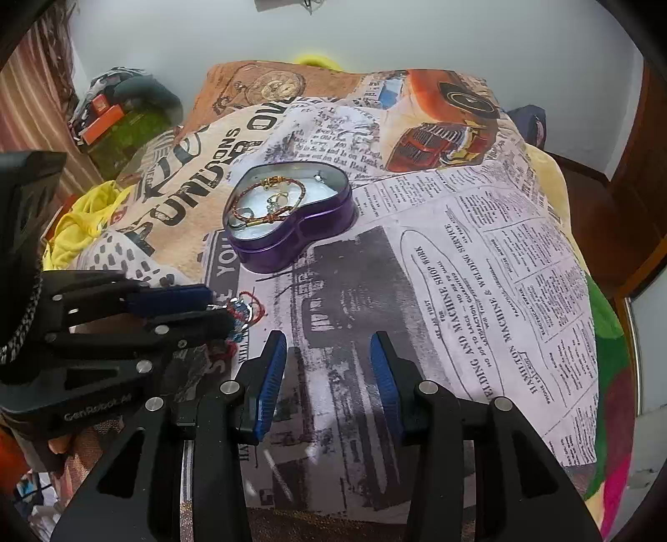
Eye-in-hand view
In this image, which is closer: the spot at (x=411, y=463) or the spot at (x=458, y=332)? the spot at (x=411, y=463)
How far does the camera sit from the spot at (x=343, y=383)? 118 mm
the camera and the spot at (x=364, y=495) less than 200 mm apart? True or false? true
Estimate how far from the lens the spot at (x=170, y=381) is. 129 mm
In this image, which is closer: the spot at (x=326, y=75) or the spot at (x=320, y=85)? the spot at (x=320, y=85)
